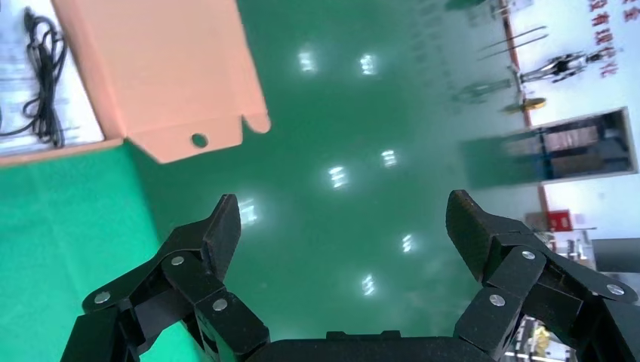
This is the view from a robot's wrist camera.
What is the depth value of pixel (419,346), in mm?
~68 mm.
